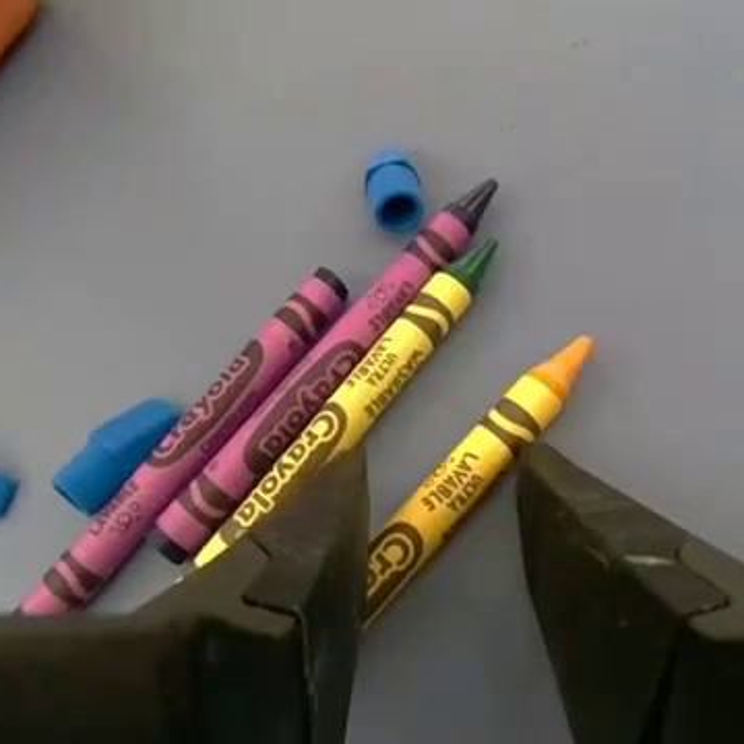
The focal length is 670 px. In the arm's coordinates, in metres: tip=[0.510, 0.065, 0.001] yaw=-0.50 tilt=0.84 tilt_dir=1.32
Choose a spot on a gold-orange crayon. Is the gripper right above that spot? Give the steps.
Gold-orange crayon: at (478, 455)
Where the gripper would land: (451, 483)
Error right in the image ≈ 0.005 m
Error up in the image ≈ 0.004 m
Image right, in the arm's axes = (cos(yaw), sin(yaw)) = (cos(-0.50), sin(-0.50)) = (0.878, -0.479)
Image up, in the arm's axes = (-sin(yaw), cos(yaw)) = (0.479, 0.878)
Move = error right × image right + error up × image up = 0.005 × (0.878, -0.479) + 0.004 × (0.479, 0.878) = (0.006, 0.001) m
Target = tip + move = (0.510, 0.065) + (0.006, 0.001) = (0.516, 0.066) m
Distance to move = √(0.006² + 0.001²) = 0.006 m
Lined up (within 0.02 m)? 0.006 < 0.02, so yes
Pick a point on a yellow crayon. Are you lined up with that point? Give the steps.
Yellow crayon: at (395, 354)
Where the gripper would land: (451, 483)
Error right in the image ≈ -0.008 m
Error up in the image ≈ 0.023 m
Image right, in the arm's axes = (cos(yaw), sin(yaw)) = (cos(-0.50), sin(-0.50)) = (0.878, -0.479)
Image up, in the arm's axes = (-sin(yaw), cos(yaw)) = (0.479, 0.878)
Move = error right × image right + error up × image up = -0.008 × (0.878, -0.479) + 0.023 × (0.479, 0.878) = (0.004, 0.024) m
Target = tip + move = (0.510, 0.065) + (0.004, 0.024) = (0.514, 0.089) m
Distance to move = √(0.004² + 0.024²) = 0.024 m
Lined up (within 0.02 m)? 0.024 ≥ 0.02, so no
